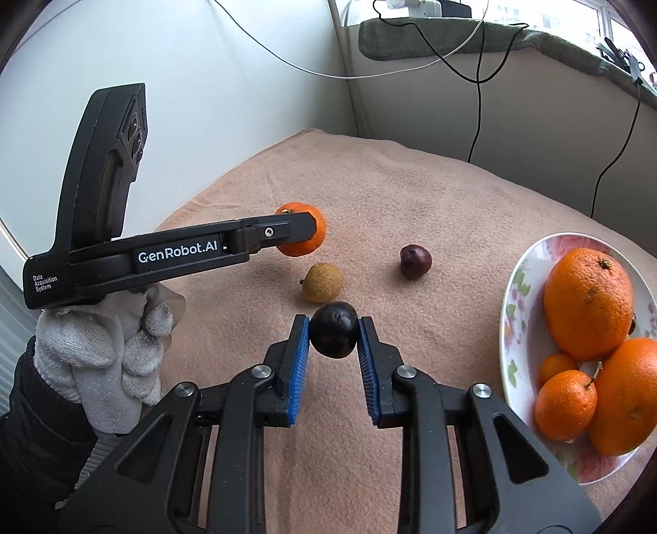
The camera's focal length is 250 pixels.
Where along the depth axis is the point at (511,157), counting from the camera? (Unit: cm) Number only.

30.1

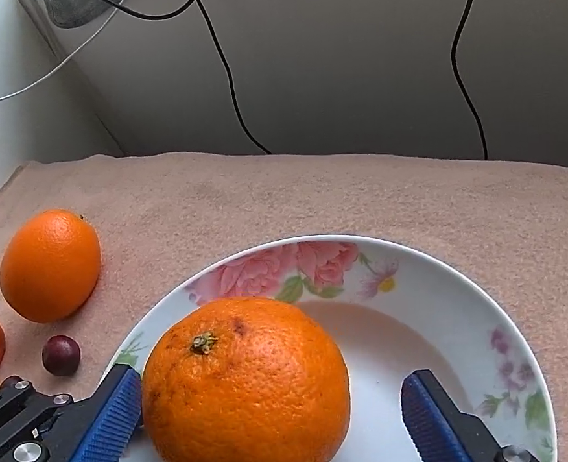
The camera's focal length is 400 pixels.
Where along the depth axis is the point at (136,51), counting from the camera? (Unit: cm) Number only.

40.5

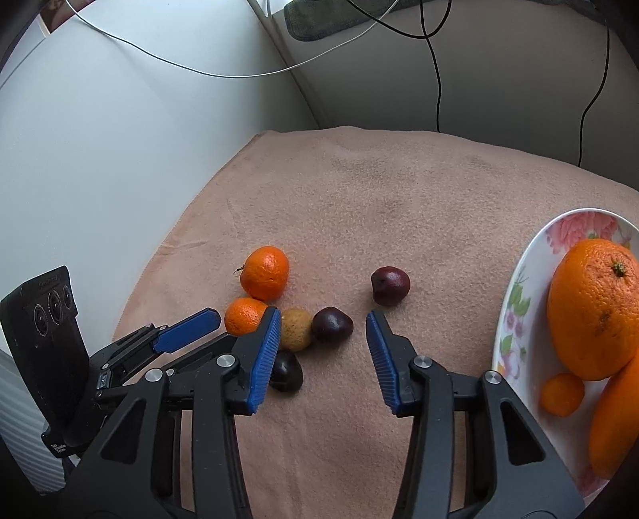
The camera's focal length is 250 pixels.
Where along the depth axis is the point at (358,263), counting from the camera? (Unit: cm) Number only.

17.4

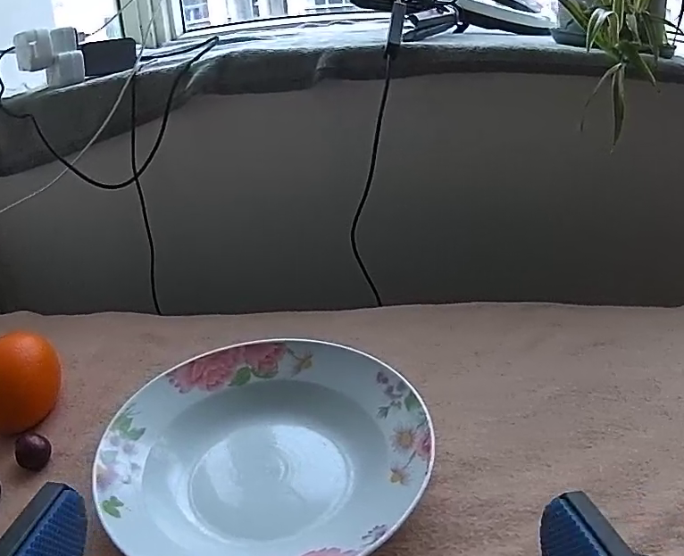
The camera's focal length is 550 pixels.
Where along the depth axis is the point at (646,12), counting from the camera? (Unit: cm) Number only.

36.0

